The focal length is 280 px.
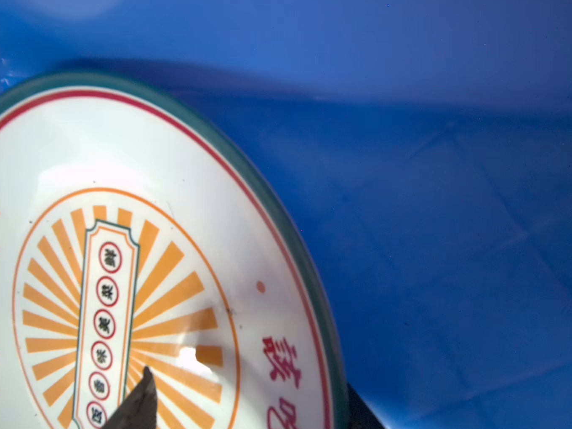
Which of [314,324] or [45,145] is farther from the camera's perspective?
[45,145]

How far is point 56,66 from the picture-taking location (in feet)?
0.348

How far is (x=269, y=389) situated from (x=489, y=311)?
0.071 m

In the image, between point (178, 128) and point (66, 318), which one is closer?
point (178, 128)

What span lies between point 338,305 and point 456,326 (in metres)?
0.035

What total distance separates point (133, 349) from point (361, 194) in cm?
10.5

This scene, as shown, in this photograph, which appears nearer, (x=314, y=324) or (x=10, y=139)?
(x=314, y=324)

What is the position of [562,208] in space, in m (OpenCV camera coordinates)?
(0.074, -0.001, 0.091)

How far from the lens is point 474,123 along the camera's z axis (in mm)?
94

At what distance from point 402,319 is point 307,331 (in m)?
0.038

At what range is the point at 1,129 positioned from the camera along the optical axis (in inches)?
3.84

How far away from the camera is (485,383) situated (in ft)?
0.315

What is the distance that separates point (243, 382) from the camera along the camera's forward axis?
0.311 ft

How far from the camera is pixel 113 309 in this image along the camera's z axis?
10.7 cm

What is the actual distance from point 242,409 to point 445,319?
7.3cm

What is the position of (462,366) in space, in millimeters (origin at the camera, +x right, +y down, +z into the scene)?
(54, 45, 97)

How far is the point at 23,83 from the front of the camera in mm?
90

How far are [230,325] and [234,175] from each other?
0.049 metres

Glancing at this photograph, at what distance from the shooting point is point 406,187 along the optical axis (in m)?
0.099

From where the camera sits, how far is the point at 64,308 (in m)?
0.113

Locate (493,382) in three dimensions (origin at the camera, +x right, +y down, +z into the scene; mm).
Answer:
(62, 48, 95)
